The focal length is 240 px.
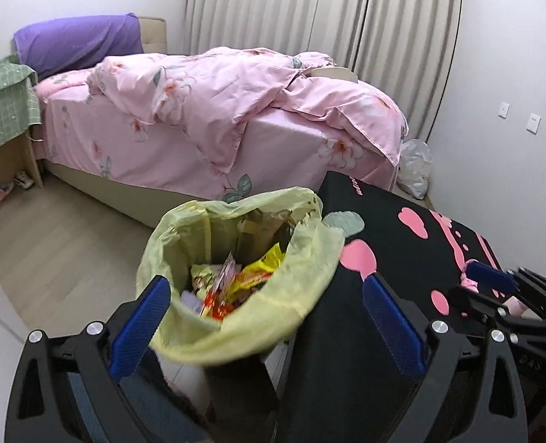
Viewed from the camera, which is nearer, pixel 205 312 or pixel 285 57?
pixel 205 312

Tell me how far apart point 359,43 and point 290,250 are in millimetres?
2193

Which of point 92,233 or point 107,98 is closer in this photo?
point 107,98

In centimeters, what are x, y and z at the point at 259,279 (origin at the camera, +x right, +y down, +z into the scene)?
(-2.0, 8.9, 36.5)

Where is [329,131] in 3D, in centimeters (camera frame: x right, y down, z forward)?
(13.3, -21.0, 52.9)

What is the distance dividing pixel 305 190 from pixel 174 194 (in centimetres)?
54.4

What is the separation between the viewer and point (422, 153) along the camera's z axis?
159.2 cm

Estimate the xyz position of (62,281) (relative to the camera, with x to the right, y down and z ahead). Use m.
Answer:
(-0.808, 0.246, 0.649)

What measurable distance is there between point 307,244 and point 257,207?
0.102 m

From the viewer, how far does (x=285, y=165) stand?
1.906 feet

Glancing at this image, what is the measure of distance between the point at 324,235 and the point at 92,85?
92.7cm

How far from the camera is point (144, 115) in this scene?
21.29 inches

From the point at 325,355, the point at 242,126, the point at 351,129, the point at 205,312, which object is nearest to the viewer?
the point at 325,355

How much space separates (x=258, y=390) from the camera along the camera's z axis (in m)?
0.383

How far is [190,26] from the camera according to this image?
6.190 feet

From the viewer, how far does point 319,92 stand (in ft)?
1.708

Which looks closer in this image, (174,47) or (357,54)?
(357,54)

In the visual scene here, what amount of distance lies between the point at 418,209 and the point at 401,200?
4.8 cm

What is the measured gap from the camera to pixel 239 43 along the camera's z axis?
191.1 cm

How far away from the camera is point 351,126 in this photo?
479 millimetres

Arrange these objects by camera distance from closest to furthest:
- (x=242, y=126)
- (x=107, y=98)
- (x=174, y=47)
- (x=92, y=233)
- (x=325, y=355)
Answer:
(x=325, y=355) → (x=242, y=126) → (x=107, y=98) → (x=92, y=233) → (x=174, y=47)

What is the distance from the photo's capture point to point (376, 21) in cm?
142.9

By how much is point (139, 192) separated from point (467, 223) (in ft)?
5.456
